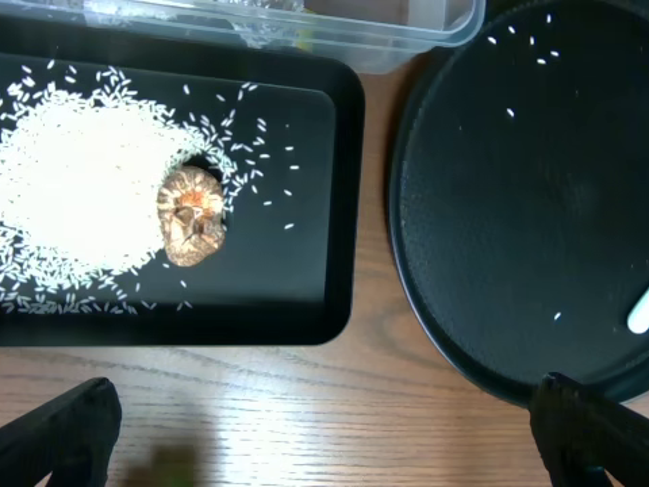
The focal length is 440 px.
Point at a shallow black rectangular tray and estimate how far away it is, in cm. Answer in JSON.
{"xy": [271, 290], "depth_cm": 32.3}
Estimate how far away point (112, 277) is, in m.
0.30
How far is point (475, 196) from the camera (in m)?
0.35
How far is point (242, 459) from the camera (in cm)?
33.0
